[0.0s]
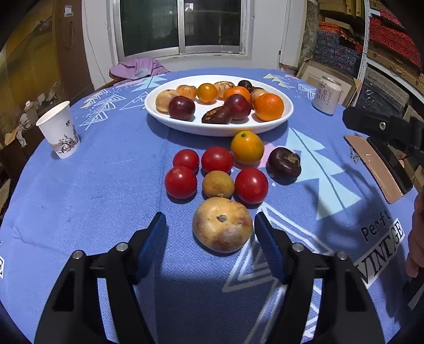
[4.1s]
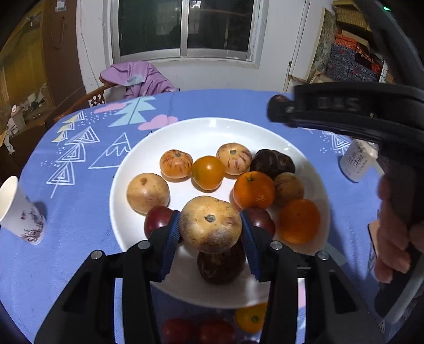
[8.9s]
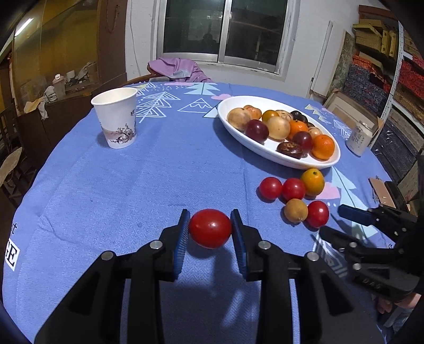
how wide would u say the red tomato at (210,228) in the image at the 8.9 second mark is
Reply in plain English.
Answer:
That'd be about 0.028 metres.
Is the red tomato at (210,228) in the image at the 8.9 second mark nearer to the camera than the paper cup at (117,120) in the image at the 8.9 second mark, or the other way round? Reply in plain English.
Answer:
That's the red tomato.
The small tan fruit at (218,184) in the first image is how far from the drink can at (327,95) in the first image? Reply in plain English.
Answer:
The distance is about 0.356 metres.
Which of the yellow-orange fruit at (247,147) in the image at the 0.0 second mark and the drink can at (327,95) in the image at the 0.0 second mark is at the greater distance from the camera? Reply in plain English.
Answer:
The drink can sits farther back.
